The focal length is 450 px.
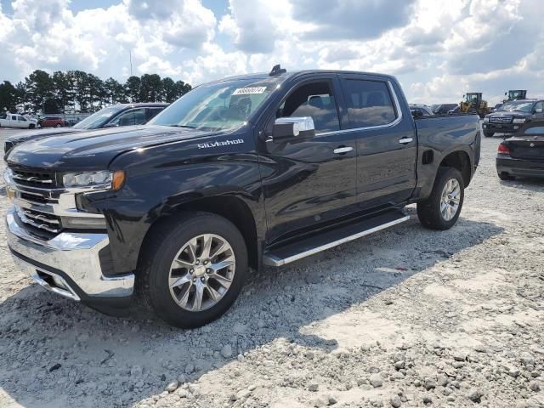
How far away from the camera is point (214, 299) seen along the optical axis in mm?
3514

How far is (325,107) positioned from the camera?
434 centimetres

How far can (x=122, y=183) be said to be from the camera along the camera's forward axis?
2959mm

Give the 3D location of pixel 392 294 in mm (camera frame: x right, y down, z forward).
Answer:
(1100, 828, 4082)

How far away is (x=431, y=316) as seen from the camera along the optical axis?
364 centimetres

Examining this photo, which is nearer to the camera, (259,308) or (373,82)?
(259,308)

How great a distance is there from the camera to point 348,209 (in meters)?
4.56

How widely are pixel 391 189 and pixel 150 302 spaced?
3020 millimetres

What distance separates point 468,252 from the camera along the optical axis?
17.0ft

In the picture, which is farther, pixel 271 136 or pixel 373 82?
pixel 373 82

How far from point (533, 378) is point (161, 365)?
2.41 metres

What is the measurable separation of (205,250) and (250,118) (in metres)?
1.19

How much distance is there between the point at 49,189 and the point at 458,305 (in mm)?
3349

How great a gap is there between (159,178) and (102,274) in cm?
74

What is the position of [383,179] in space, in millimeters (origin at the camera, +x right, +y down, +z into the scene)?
(1224, -265, 4891)

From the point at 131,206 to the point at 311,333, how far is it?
164cm

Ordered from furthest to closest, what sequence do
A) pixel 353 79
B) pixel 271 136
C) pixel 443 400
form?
pixel 353 79 → pixel 271 136 → pixel 443 400

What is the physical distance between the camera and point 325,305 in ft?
12.7

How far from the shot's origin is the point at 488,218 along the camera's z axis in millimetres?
6738

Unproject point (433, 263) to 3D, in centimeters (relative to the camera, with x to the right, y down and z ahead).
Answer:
(175, 65, 486)

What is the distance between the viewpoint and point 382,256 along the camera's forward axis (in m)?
5.11

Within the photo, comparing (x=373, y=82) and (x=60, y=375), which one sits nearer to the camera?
(x=60, y=375)

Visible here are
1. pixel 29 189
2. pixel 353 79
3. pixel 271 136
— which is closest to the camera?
pixel 29 189
